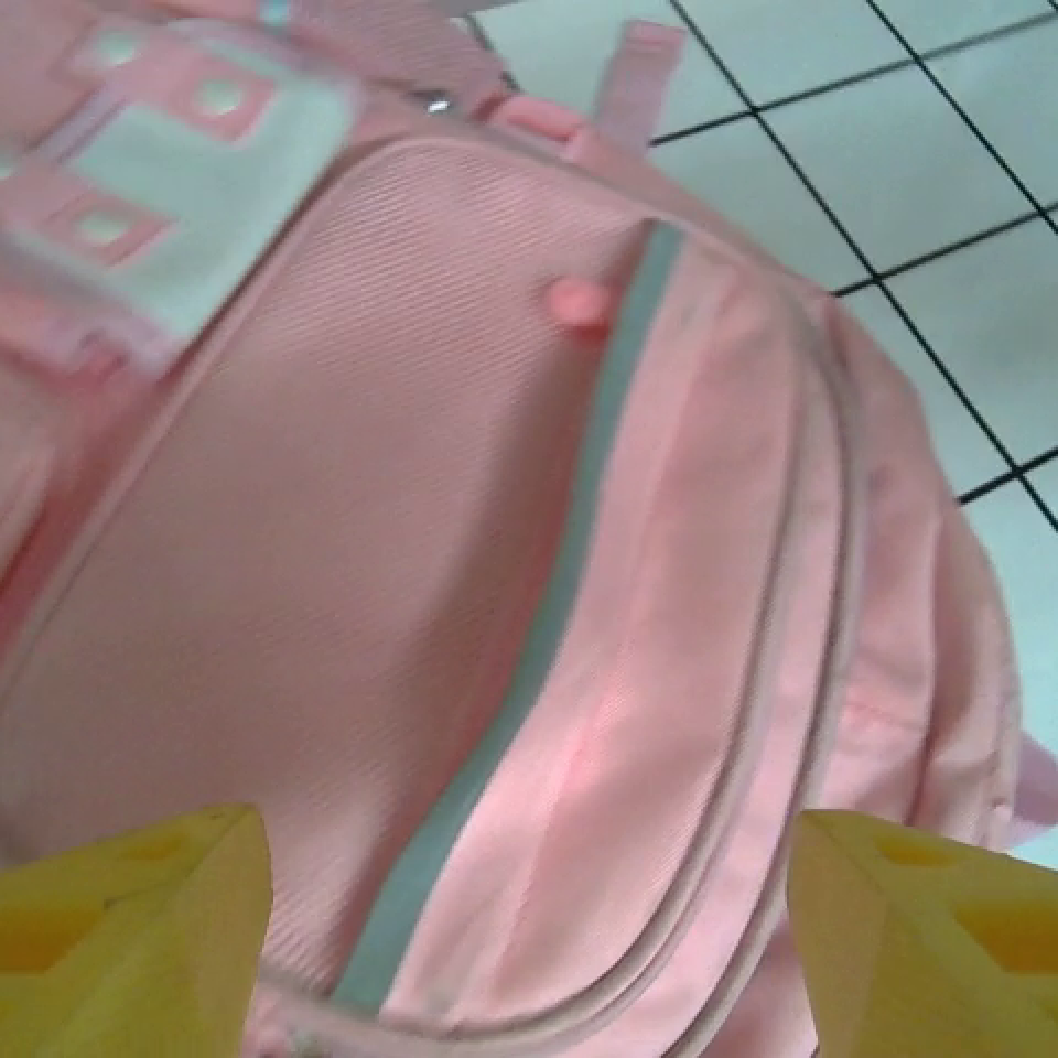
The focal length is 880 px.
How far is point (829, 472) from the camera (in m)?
0.232
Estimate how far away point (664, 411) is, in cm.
21.8
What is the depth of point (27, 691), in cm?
17.2
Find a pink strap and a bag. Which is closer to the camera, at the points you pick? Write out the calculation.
Pink strap: pixel (644, 60), depth ≈ 40.1 cm
Bag: pixel (316, 446), depth ≈ 20.4 cm
Compare the depths: 20.4 < 40.1
Answer: bag
